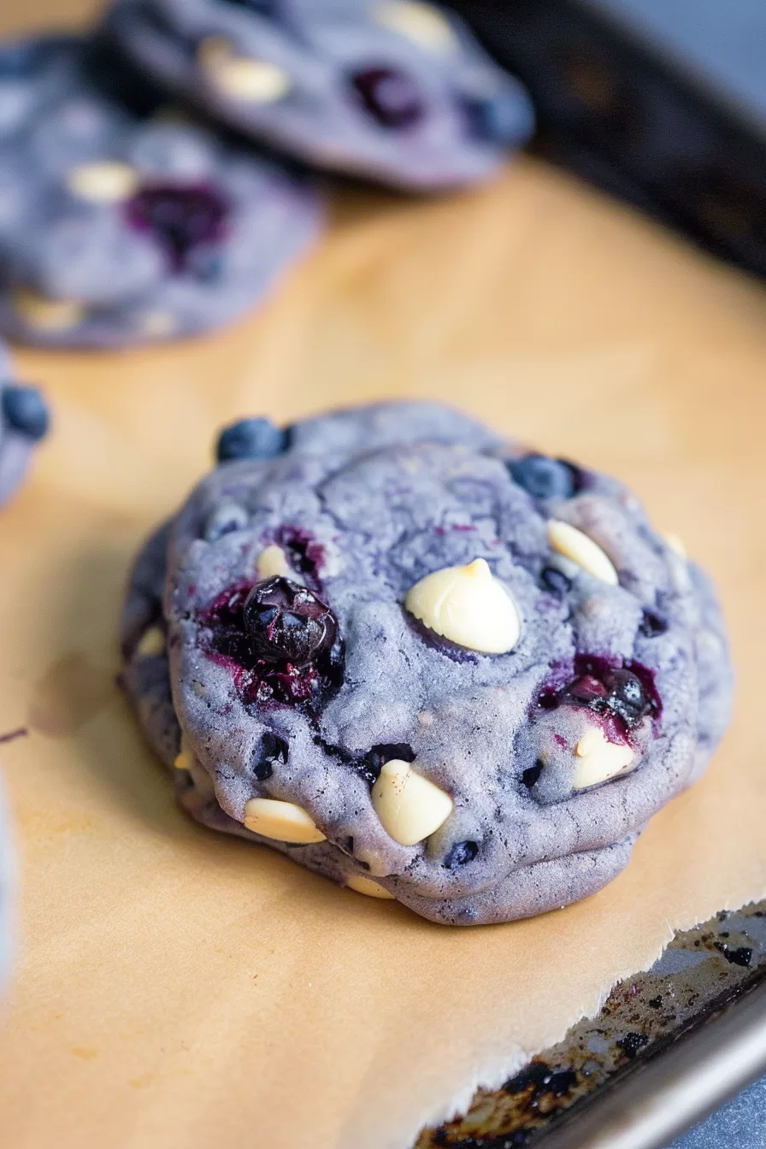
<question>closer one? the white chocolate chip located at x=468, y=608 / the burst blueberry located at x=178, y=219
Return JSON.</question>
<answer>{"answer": "white chocolate chip"}</answer>
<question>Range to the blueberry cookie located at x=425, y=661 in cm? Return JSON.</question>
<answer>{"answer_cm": 24.5}</answer>
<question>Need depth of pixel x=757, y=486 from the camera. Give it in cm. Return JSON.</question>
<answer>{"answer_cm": 31.3}</answer>
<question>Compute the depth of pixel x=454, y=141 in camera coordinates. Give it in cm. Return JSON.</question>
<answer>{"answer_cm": 34.5}</answer>
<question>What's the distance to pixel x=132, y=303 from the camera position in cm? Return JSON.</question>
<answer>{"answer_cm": 32.0}</answer>
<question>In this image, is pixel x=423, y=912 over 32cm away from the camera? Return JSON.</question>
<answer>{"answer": false}</answer>
